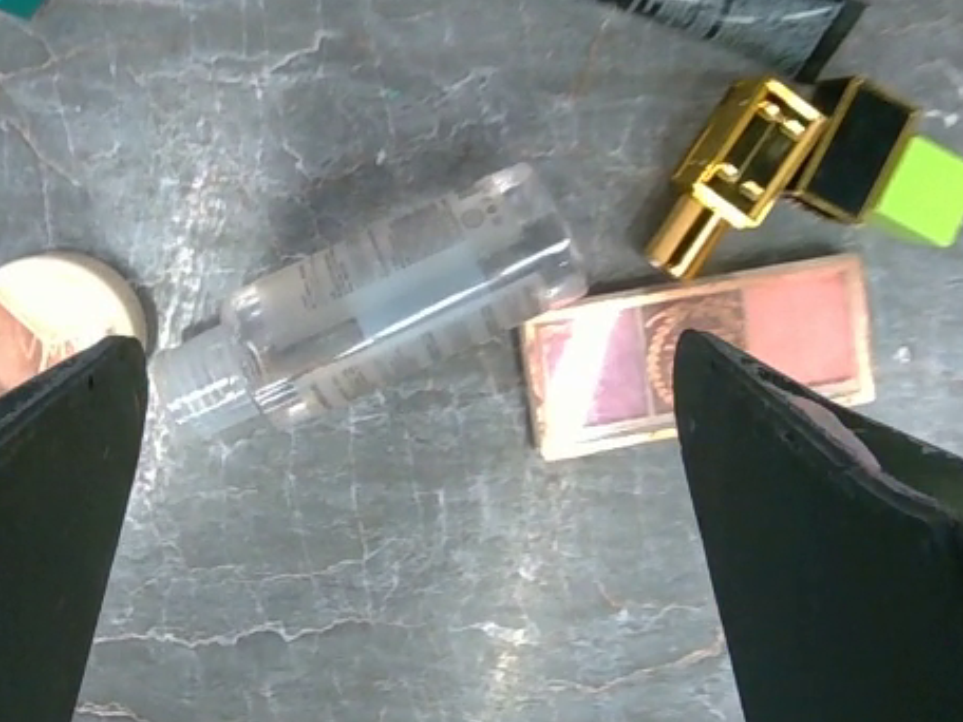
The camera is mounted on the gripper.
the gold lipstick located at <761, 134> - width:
1.1 inches
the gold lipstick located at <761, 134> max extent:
2.4 inches
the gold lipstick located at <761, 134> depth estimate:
10.0 inches
